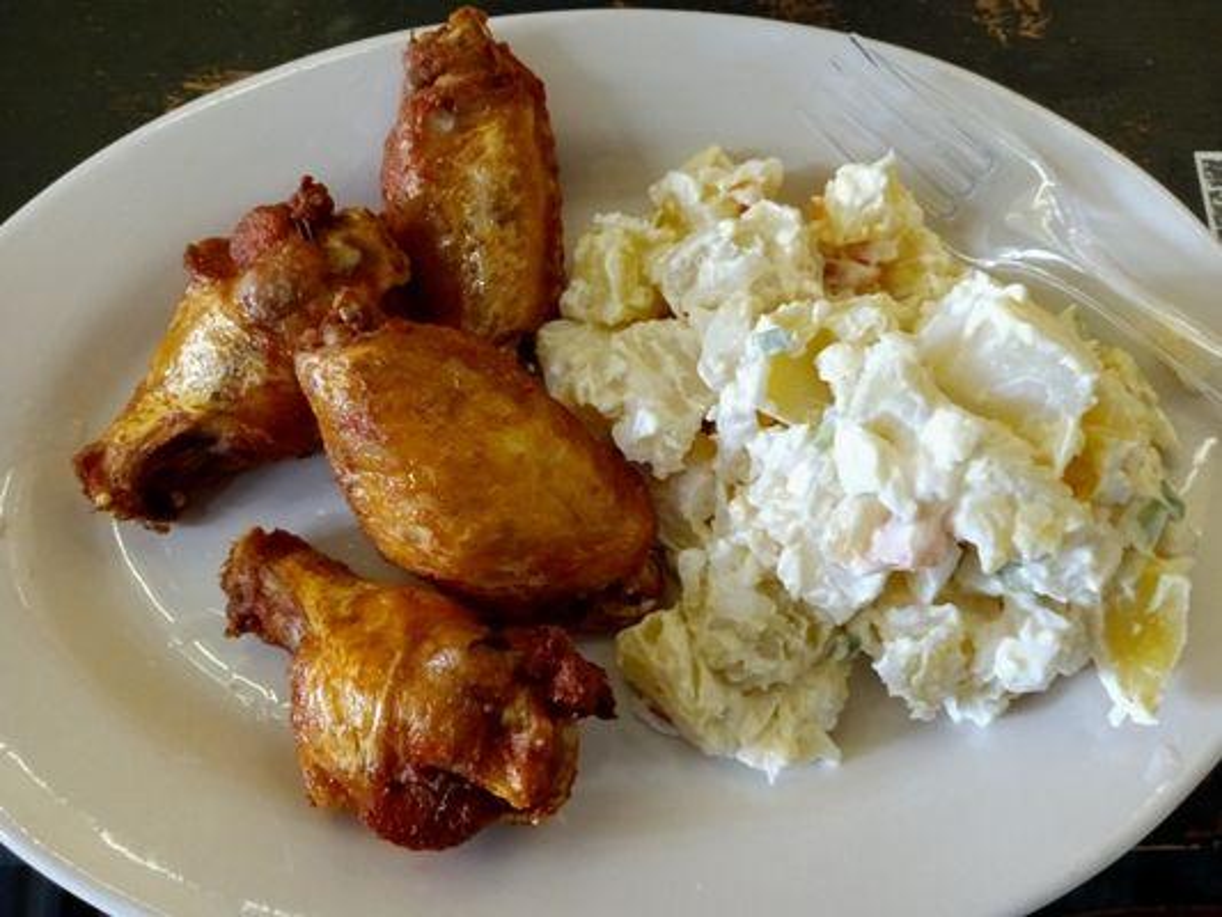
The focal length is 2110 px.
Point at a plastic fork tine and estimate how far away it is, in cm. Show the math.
Pixel: (925, 122)
Edge pixels: (851, 37), (980, 182)
Size in pixels = sqrt((980 - 851)^2 + (182 - 37)^2) = 194 px
Actual size: about 4.1 cm
Depth = focal length * actual size / size in pixels = 2110 * 4.1 / 194 = 44.6 cm
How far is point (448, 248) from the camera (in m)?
0.419
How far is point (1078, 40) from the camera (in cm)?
51.3
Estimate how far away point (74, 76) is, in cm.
49.9
